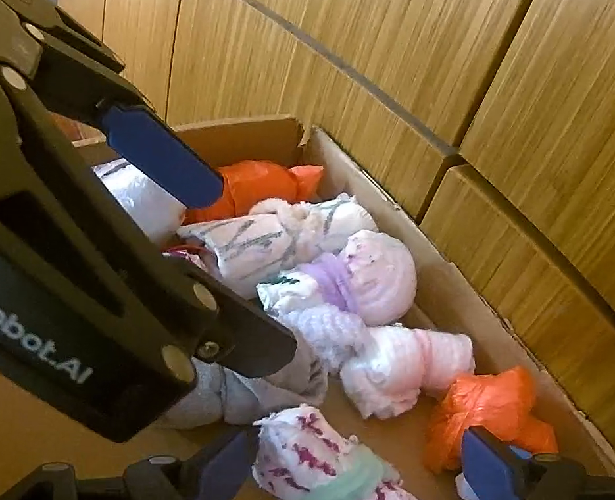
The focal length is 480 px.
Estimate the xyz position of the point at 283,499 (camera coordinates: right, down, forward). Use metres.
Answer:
(-0.009, 0.079, 0.141)

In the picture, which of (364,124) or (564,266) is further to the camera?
(364,124)

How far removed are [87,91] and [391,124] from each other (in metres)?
0.140

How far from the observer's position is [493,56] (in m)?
0.169

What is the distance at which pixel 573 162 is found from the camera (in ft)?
0.498

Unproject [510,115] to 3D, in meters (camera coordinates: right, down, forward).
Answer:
(0.076, -0.053, 0.170)

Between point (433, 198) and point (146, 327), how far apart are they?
0.172 meters

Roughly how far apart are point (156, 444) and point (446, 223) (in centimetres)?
15.0

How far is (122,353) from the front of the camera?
2.68 inches

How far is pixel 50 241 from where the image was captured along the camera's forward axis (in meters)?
0.067

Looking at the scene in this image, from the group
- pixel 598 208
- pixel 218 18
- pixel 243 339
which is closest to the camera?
pixel 243 339

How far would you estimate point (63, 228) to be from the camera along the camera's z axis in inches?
2.65

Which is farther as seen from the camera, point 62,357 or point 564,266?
point 564,266

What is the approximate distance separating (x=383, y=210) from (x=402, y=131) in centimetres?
4.0

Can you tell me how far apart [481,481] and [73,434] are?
0.137m

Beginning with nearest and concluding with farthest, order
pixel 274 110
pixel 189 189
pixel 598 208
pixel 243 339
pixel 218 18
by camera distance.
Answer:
1. pixel 243 339
2. pixel 598 208
3. pixel 189 189
4. pixel 274 110
5. pixel 218 18

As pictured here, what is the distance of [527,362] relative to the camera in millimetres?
181

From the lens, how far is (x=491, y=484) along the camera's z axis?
9.6 centimetres

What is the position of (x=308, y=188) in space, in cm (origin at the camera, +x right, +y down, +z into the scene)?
(0.0, -3.1, 24.7)

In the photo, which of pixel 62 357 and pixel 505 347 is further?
pixel 505 347

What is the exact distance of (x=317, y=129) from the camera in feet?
0.879

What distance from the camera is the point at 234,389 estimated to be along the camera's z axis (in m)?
0.156

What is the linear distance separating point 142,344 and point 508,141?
0.155m
